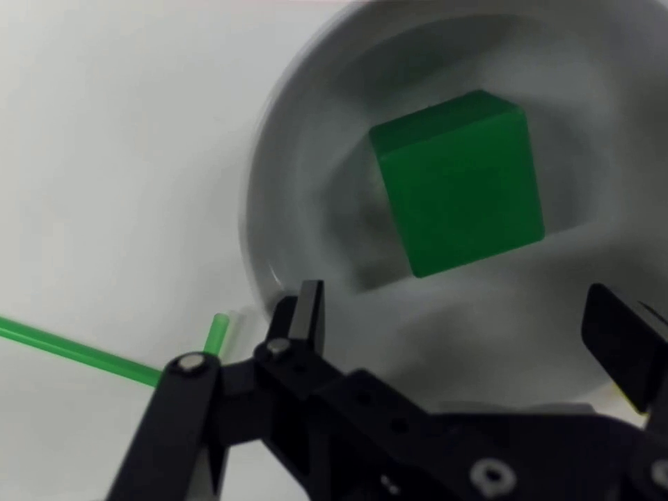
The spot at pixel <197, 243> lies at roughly 23.8cm from the camera.
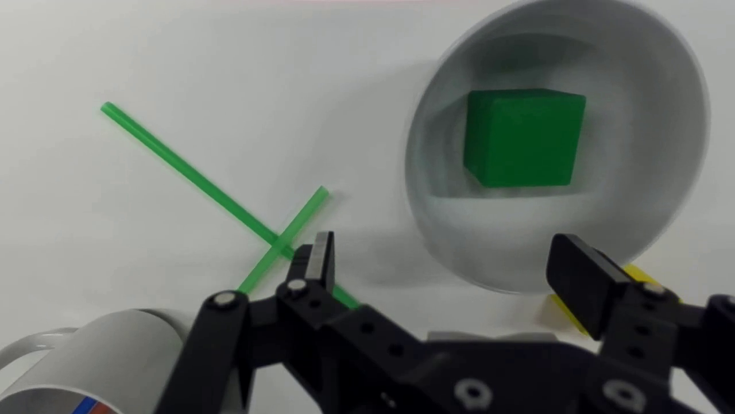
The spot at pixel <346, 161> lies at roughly 28.0cm from the camera.
